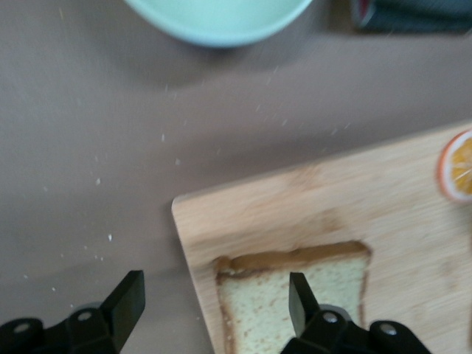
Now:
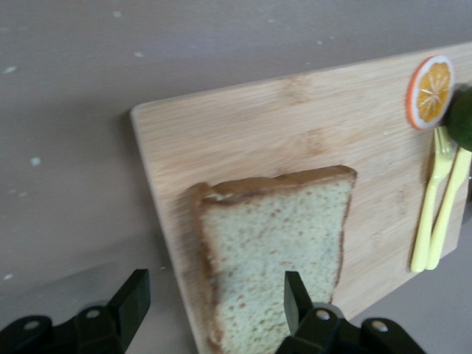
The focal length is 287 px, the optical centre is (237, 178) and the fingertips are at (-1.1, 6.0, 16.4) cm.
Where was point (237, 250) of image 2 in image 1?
[250, 314]
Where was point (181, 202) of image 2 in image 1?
[207, 270]
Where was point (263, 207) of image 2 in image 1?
[273, 280]
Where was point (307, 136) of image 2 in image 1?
[321, 215]
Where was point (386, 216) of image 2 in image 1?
[428, 288]
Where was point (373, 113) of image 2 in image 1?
[396, 190]
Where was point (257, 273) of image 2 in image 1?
[271, 335]
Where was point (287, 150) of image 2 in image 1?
[302, 228]
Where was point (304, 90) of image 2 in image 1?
[316, 177]
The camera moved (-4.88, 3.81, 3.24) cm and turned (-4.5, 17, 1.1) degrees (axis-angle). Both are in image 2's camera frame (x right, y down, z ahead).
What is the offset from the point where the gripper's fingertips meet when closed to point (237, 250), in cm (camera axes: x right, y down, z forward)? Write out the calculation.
Same point in image 1: (250, 314)
Lens distortion: small
Corrected for the turn = (250, 314) rotated by (4.5, -17, -1.1) degrees = (167, 291)
Shift in x = 167 - 237 = -70 px
Pixels from centre = 167 - 237 = -70 px
Depth = (focal length * move right - pixels from centre * move ahead) / shift = (287 * (-4.88) - (-70) * 3.24) / (-70) = (-1400.56 - (-226.8)) / (-70) = -1173.76 / (-70) = 16.8 cm
Right of the camera = (x - centre x) * depth / focal length = (237 - 237) * 16.8 / 287 = 0.0 cm
Down from the camera = (y - centre y) * depth / focal length = (250 - 178) * 16.8 / 287 = 4.2 cm
From the fingertips = (right, down, depth) - fingertips = (0.0, 4.2, 16.8) - (-1.1, 6.0, 16.4) = (1.1, -1.8, 0.4) cm
If I closed now, would that point be between the fingertips? maybe
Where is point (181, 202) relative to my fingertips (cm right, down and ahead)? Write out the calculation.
Same point in image 1: (207, 270)
Lens distortion: small
Corrected for the turn = (207, 270) rotated by (4.5, -17, -1.1) degrees = (119, 253)
Shift in x = 119 - 181 = -62 px
Pixels from centre = 119 - 237 = -118 px
Depth = (focal length * move right - pixels from centre * move ahead) / shift = (287 * (-4.88) - (-118) * 3.24) / (-62) = (-1400.56 - (-382.32)) / (-62) = -1018.24 / (-62) = 16.4 cm
Right of the camera = (x - centre x) * depth / focal length = (181 - 237) * 16.4 / 287 = -3.2 cm
Down from the camera = (y - centre y) * depth / focal length = (202 - 178) * 16.4 / 287 = 1.4 cm
From the fingertips = (right, down, depth) - fingertips = (-3.2, 1.4, 16.4) - (-1.1, 6.0, 16.4) = (-2.1, -4.6, 0.0) cm
If I closed now, would that point be between the fingertips? no
